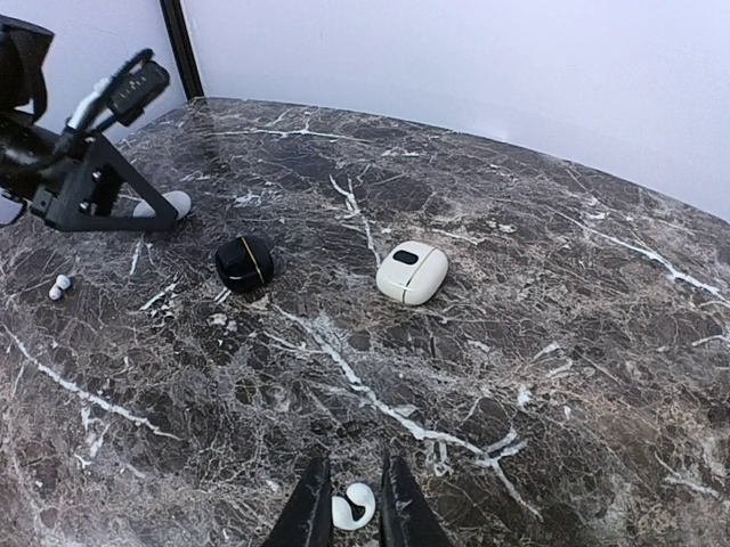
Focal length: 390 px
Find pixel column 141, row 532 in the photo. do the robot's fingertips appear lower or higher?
Higher

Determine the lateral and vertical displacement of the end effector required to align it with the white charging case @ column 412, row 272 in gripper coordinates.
Right 1.6 inches / down 1.1 inches

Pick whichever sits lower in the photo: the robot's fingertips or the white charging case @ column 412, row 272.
The robot's fingertips

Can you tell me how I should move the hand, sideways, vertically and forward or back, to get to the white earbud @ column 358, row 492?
Right 0.1 inches / down 3.8 inches / forward 2.2 inches

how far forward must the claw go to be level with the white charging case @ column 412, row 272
~7.2 inches

